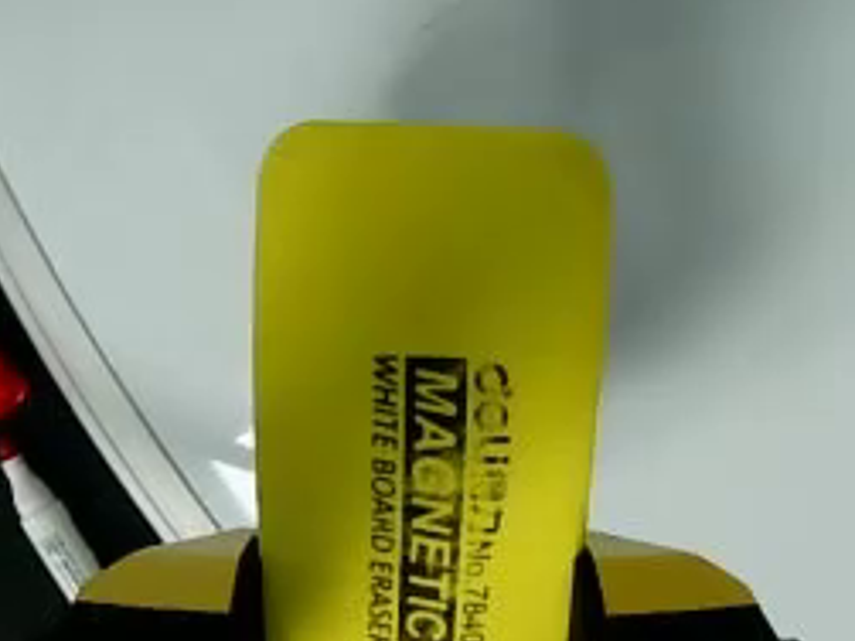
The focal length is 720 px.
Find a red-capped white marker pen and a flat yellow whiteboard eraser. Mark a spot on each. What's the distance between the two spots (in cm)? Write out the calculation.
Red-capped white marker pen: at (52, 530), depth ~ 17.9 cm
Flat yellow whiteboard eraser: at (430, 424), depth ~ 8.9 cm
Gap in the image plane ~ 12.6 cm
Depth gap = 17.9 - 8.9 = 9.0 cm
Total distance = sqrt(gap in the image plane**2 + depth gap**2) = sqrt(12.6**2 + 9.0**2) = 15.5 cm
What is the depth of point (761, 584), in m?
0.174
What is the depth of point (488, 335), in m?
0.091
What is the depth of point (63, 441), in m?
0.185
